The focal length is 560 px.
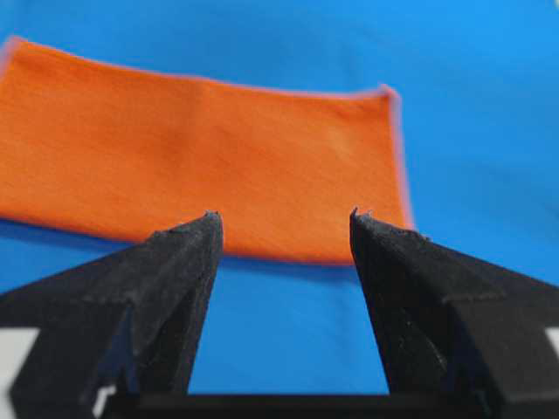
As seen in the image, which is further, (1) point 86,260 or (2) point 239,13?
(2) point 239,13

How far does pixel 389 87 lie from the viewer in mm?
463

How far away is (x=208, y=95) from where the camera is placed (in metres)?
0.424

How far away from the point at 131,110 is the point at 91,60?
0.193 ft

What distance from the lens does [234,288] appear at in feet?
1.106

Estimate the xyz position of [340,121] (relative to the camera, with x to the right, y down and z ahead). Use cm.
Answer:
(5.4, -6.4, 42.5)

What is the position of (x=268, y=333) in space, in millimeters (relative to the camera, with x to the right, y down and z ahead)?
(-1, 74, 323)

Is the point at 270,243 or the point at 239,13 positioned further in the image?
the point at 239,13

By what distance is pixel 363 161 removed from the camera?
15.97 inches

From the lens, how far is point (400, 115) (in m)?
0.445

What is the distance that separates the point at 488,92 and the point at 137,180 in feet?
1.009

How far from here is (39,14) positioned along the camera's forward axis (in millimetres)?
454

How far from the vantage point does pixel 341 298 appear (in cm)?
34.3

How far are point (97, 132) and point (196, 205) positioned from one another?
3.72 inches

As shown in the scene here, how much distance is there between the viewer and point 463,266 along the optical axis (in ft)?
0.325

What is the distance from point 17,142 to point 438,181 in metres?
0.300

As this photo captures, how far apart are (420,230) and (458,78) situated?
17.3 cm

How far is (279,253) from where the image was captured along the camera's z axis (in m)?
0.351

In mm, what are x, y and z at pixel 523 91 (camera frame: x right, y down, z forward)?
(223, -101, 486)

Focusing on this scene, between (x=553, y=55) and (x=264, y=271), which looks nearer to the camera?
(x=264, y=271)

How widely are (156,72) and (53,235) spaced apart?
0.160m
